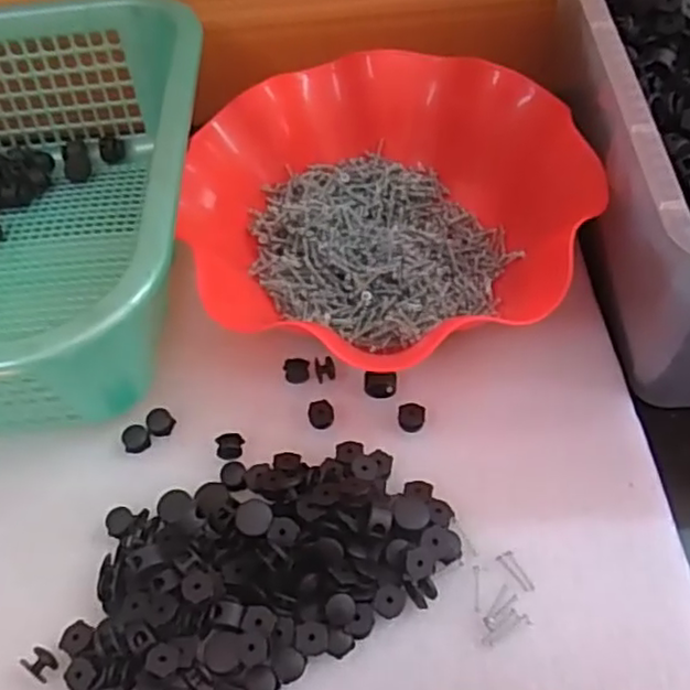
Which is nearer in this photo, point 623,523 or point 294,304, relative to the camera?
point 623,523

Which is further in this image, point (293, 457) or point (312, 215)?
point (312, 215)

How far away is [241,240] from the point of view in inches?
16.58

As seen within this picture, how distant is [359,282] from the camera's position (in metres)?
0.387

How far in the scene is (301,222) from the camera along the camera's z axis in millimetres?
412

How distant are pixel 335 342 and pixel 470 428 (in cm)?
9.0

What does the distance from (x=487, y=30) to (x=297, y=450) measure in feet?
1.035

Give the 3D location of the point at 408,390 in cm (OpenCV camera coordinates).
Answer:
(3.3, 2.4, 37.0)

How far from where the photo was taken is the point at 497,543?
32.0 centimetres

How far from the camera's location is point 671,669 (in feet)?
0.934

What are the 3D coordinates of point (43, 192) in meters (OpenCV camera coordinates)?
(-0.204, -0.103, 0.478)

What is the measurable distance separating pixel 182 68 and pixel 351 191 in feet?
0.386

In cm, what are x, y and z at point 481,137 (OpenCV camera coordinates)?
(8.2, -12.6, 42.7)

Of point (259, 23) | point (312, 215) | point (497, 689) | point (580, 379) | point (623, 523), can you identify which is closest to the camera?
point (497, 689)

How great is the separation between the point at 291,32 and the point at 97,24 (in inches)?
4.99

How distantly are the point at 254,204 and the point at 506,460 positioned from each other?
0.707ft

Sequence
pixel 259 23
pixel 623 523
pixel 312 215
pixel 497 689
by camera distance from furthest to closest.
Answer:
pixel 259 23 → pixel 312 215 → pixel 623 523 → pixel 497 689

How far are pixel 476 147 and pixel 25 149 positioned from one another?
1.042 ft

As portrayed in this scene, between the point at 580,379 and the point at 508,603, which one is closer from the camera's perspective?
the point at 508,603

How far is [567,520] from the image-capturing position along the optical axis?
0.326m

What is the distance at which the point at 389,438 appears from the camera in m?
0.353

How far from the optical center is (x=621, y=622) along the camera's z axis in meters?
0.298

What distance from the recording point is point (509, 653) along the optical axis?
0.292m
